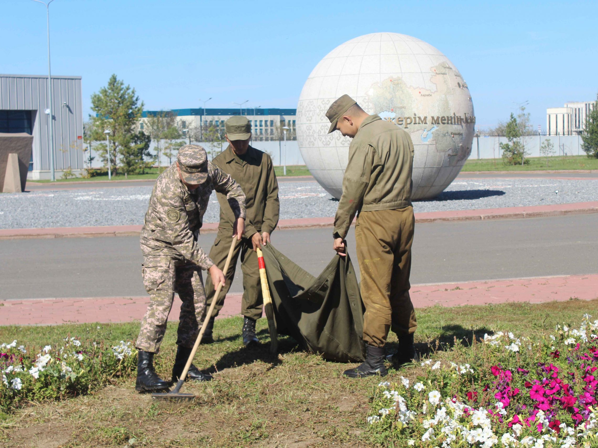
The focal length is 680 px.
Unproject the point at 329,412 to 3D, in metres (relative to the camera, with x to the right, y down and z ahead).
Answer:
(0.19, 1.19, 4.31)

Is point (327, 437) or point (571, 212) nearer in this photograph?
point (327, 437)

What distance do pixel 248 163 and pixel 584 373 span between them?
3260 millimetres

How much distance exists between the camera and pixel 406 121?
17721mm

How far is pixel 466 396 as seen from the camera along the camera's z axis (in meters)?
4.24

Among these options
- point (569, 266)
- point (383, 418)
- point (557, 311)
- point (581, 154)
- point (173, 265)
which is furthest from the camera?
point (581, 154)

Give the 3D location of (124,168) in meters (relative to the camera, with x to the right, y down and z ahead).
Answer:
(-11.45, -3.67, 44.96)

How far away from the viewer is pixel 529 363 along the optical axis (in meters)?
4.69

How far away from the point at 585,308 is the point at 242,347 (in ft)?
11.3

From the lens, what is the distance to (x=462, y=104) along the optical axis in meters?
18.8

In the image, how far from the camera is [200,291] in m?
4.90

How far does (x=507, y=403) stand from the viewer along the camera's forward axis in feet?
12.9

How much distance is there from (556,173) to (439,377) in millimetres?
31076

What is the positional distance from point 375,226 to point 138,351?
188cm

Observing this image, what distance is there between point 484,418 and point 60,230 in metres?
12.5

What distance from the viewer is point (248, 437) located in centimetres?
393

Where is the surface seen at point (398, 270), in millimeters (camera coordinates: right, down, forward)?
(725, 336, 4957)

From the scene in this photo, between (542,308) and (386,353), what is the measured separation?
2.25m

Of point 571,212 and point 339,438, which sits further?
point 571,212

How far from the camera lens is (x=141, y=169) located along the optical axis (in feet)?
156

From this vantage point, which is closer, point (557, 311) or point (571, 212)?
point (557, 311)

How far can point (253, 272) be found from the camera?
6018 mm

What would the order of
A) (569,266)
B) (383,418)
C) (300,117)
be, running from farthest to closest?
(300,117) → (569,266) → (383,418)
